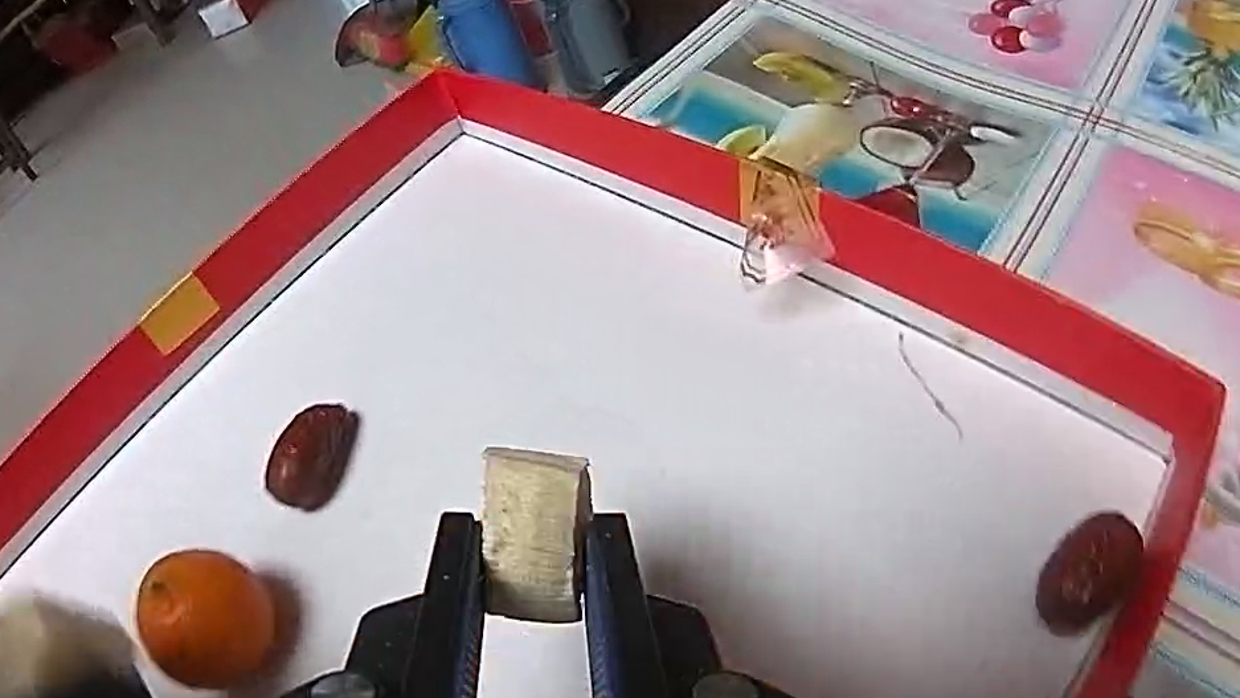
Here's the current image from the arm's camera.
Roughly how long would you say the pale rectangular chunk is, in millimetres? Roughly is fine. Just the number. 25
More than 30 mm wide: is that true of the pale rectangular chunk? No
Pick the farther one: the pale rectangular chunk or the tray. tray
